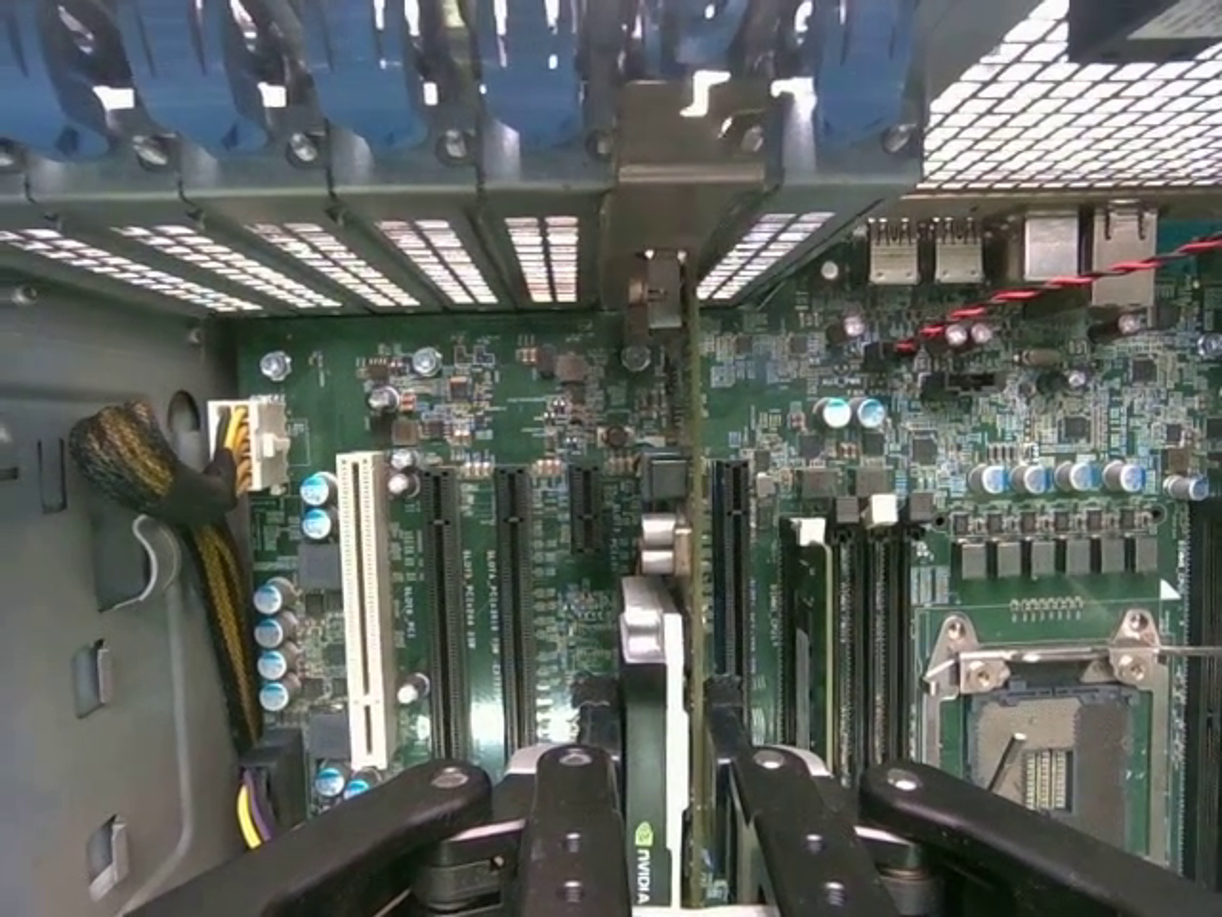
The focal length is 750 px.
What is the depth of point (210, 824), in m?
0.20
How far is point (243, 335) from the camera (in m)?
0.21
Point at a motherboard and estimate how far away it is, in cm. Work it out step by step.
Location: (944, 507)
Opposite edges: (250, 505), (1188, 563)
Span in the image = √((1188 - 250)² + (563 - 505)²) = 940 px
True span ≈ 27.7 cm
Depth = focal length · true span / span in the image = 750 · 27.7 / 940 = 22.1 cm
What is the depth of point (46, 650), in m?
0.14
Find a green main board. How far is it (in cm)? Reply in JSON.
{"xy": [541, 392], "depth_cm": 21.3}
